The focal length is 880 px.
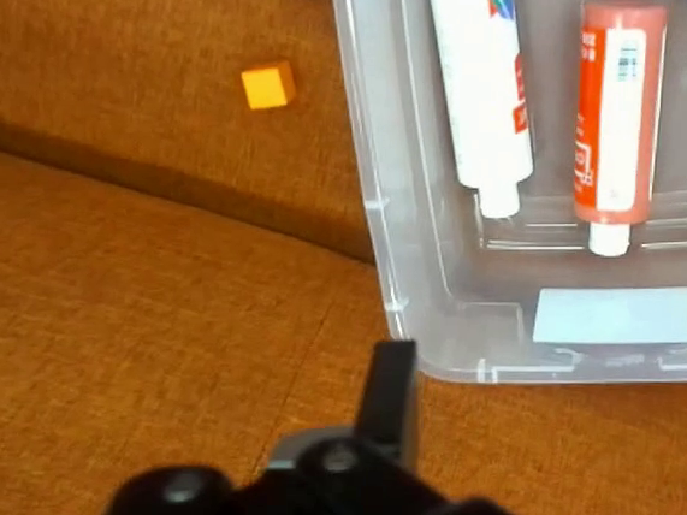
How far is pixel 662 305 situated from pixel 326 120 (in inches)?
10.75

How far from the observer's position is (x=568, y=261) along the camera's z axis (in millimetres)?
620

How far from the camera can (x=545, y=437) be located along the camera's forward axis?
0.53m

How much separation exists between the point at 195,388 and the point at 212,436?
3.4 centimetres

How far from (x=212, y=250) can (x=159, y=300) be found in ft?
0.20

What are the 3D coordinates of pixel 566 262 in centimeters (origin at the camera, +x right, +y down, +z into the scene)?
(15.9, 0.4, 61.9)

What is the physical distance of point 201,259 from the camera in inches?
24.40

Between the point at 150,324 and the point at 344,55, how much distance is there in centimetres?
20.5

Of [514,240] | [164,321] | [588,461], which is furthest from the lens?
[514,240]

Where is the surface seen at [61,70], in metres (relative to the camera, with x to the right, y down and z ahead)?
(-0.203, -0.138, 0.699)

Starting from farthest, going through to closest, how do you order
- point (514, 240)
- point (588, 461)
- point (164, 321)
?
point (514, 240) → point (164, 321) → point (588, 461)

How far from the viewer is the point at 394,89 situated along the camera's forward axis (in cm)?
53.1

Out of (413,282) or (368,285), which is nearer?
(413,282)

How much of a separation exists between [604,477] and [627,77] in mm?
251

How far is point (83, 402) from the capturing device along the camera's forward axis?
1.751 ft

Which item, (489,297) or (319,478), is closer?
(319,478)

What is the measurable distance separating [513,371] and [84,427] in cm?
24.9

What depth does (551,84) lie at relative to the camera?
59.7 cm

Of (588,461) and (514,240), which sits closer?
(588,461)

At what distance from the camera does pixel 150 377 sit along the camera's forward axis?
0.54 m

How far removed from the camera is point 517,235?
2.079ft

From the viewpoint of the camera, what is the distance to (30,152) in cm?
73.4

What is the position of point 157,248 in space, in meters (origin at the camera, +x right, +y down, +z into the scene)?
(-0.122, -0.006, 0.625)
